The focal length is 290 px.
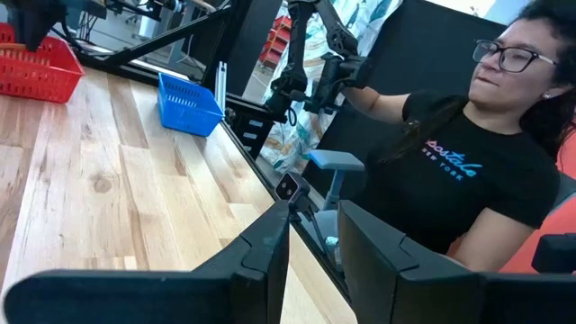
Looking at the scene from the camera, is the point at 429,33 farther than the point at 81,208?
Yes

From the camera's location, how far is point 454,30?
176.2 cm

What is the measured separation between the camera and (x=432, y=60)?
182.9 centimetres

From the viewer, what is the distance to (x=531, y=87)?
0.51 meters

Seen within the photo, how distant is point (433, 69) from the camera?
1.83 metres

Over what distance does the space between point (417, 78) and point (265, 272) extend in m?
2.08

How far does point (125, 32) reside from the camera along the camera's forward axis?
3321 millimetres

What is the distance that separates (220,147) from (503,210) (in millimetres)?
530

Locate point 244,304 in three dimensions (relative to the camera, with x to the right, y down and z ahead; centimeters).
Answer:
(-0.6, 1.8, 3.7)

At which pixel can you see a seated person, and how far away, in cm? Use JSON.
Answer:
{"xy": [468, 153], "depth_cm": 55.2}

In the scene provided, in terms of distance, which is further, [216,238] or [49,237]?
[216,238]

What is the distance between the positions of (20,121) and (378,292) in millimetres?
473

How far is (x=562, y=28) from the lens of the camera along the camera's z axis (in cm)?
47.7

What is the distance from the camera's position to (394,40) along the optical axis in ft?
6.65

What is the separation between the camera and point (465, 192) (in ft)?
1.76

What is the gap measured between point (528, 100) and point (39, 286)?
0.69 meters

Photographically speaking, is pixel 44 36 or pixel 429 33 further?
pixel 429 33

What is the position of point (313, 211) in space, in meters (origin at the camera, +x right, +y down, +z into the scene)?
(0.037, 0.073, 0.459)
